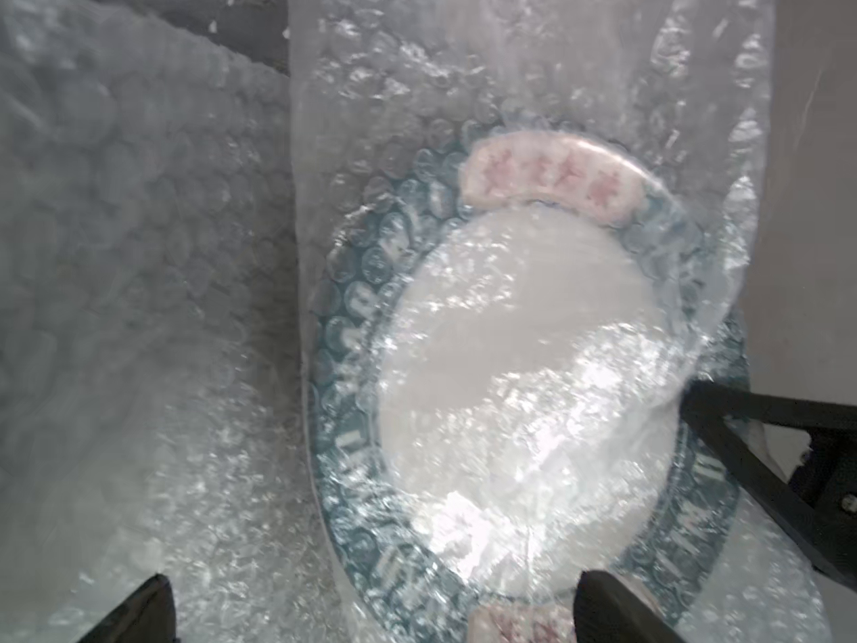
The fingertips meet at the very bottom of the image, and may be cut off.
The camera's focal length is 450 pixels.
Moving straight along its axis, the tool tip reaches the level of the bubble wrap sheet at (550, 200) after 10.5 centimeters.
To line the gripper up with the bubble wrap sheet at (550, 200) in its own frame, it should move 6.1 centimeters to the right and 6.2 centimeters up.
